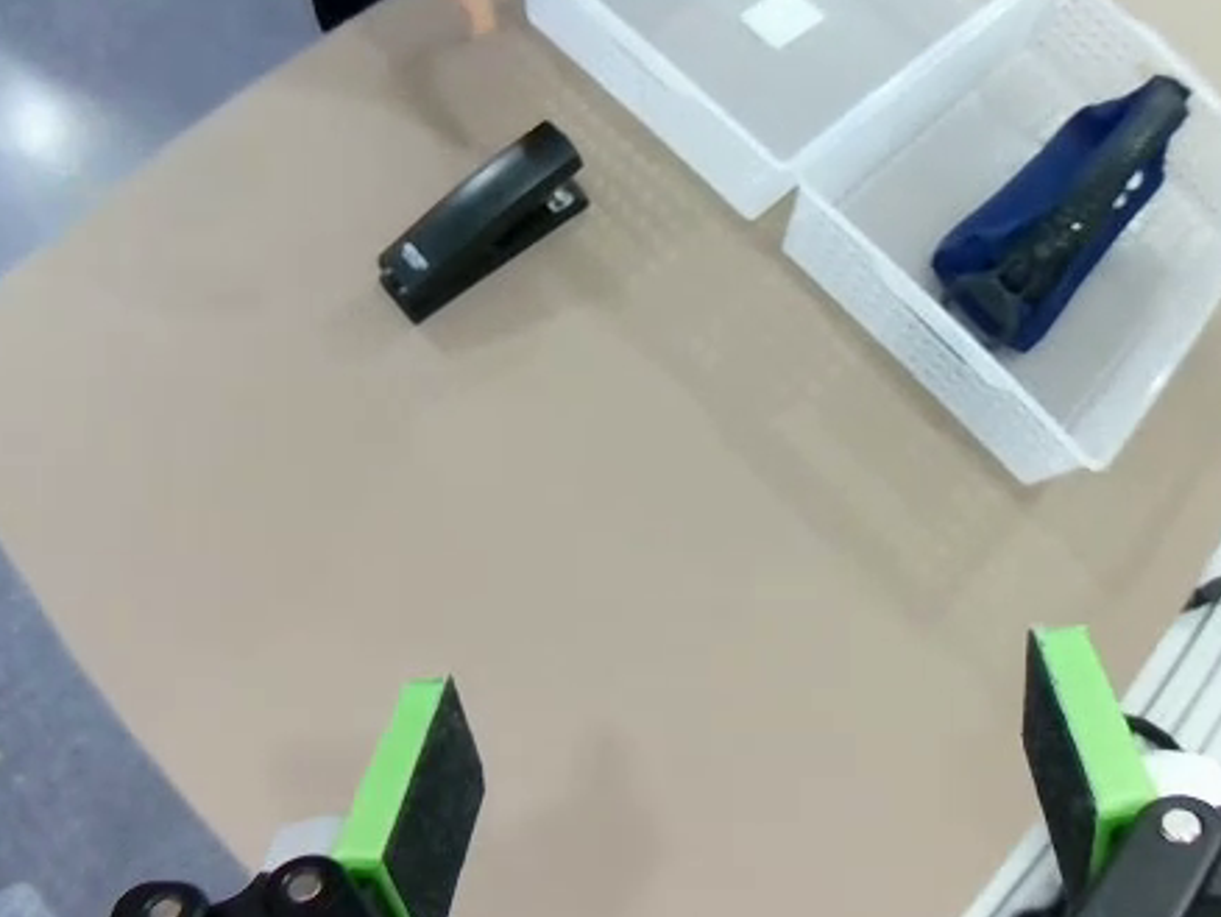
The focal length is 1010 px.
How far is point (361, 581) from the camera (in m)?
0.462
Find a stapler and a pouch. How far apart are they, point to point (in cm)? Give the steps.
Stapler: at (486, 221), depth ~ 48.6 cm
Pouch: at (1063, 210), depth ~ 49.3 cm
Gap in the image plane ~ 29.4 cm
Depth gap = 49.3 - 48.6 = 0.7 cm
Total distance = sqrt(gap in the image plane**2 + depth gap**2) = sqrt(29.4**2 + 0.7**2) = 29.4 cm
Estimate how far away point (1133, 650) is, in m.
0.518
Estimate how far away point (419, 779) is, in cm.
11.6
